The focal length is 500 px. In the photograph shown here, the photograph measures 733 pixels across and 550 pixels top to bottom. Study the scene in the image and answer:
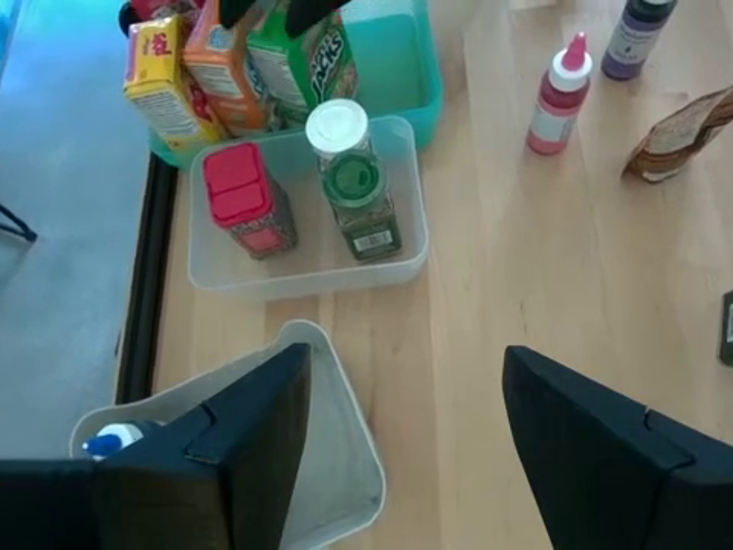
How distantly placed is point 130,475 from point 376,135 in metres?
0.391

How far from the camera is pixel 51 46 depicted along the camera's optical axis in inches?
70.10

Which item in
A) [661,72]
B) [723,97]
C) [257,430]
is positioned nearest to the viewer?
[257,430]

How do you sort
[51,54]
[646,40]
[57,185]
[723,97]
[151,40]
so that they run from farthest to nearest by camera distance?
[51,54] → [57,185] → [646,40] → [151,40] → [723,97]

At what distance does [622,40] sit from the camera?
0.415 m

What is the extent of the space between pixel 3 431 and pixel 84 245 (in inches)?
21.91

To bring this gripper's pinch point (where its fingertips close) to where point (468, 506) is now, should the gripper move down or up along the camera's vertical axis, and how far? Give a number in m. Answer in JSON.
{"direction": "down", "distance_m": 0.149}

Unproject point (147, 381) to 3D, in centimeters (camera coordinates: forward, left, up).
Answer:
(41.7, 18.8, -9.1)

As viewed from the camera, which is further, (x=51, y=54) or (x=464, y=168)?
(x=51, y=54)

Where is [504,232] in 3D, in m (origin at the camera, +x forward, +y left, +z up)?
(0.422, -0.117, 0.036)

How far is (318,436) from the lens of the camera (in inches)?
15.22

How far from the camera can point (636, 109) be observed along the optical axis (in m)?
0.441

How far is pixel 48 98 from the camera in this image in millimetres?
1695

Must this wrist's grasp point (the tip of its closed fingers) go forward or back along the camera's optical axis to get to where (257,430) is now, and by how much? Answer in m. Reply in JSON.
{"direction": "back", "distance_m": 0.041}

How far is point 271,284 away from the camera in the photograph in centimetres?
38.2

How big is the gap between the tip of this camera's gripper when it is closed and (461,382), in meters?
0.293

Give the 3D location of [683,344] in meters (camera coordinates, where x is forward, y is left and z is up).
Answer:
(0.374, -0.240, -0.053)

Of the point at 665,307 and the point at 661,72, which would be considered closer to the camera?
the point at 665,307

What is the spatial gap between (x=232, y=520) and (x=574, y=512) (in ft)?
0.171

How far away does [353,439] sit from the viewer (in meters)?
0.382

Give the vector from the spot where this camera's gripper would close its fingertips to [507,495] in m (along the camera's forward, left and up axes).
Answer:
(0.248, -0.094, -0.141)

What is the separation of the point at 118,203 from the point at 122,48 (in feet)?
2.056

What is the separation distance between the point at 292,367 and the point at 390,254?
332 millimetres

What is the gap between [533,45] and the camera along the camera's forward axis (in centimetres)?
47.8

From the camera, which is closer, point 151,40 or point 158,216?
point 151,40

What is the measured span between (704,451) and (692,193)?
1.393ft

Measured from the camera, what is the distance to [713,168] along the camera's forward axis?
16.27 inches
